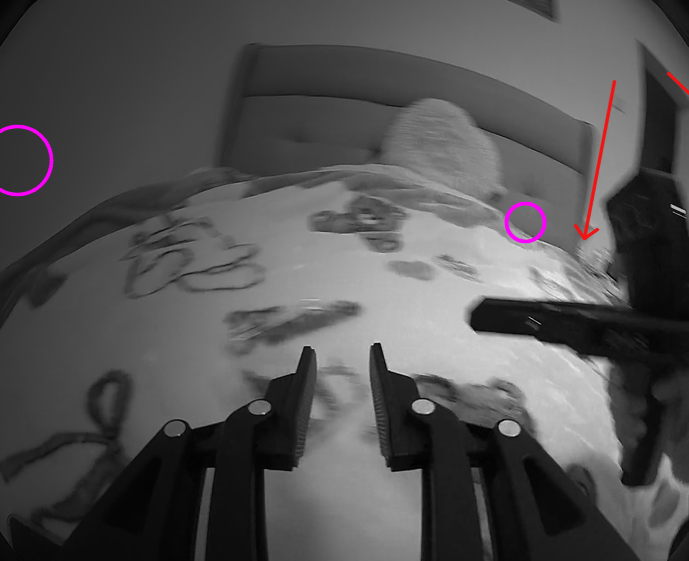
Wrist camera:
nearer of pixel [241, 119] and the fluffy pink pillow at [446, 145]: fluffy pink pillow at [446, 145]
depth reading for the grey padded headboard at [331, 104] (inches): 35.0
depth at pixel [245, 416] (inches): 2.8
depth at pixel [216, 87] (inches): 31.5
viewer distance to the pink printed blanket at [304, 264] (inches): 16.1
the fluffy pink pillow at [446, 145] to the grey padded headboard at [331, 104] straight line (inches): 17.8
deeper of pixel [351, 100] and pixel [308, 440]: pixel [351, 100]
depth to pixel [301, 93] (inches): 35.3
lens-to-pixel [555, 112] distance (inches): 30.5
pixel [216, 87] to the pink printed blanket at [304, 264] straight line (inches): 36.4
